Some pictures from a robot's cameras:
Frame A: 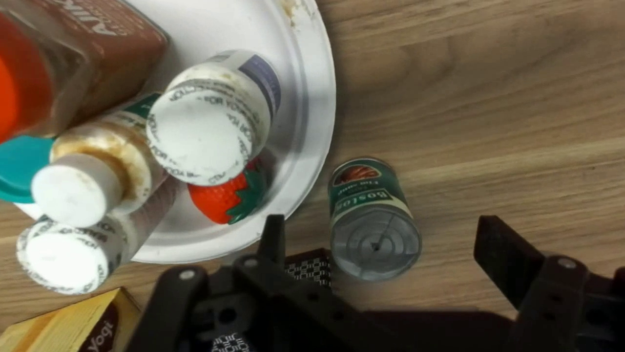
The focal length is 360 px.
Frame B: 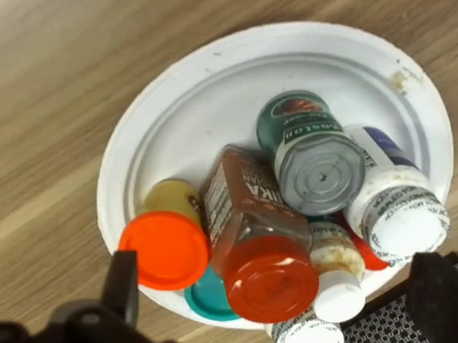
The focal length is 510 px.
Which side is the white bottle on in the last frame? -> Right
